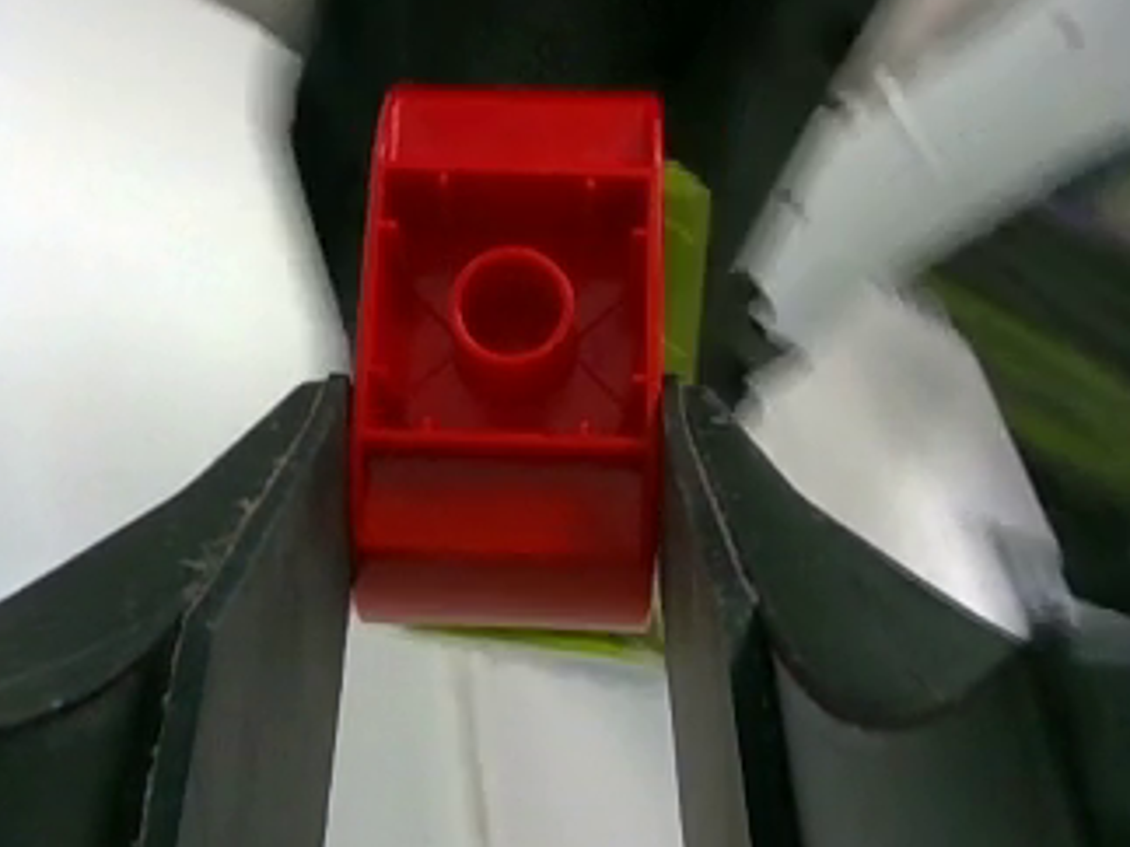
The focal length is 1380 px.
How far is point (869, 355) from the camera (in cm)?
102.1
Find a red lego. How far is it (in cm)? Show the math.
Position in the image: (509, 299)
Edges: (505, 92), (505, 624)
Size in the image = 624 - 92 = 532 px
Actual size ≈ 5.8 cm
Depth = focal length · actual size / size in the image = 1380 · 5.8 / 532 = 15.0 cm
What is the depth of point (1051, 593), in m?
0.98
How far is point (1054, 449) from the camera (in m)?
3.46
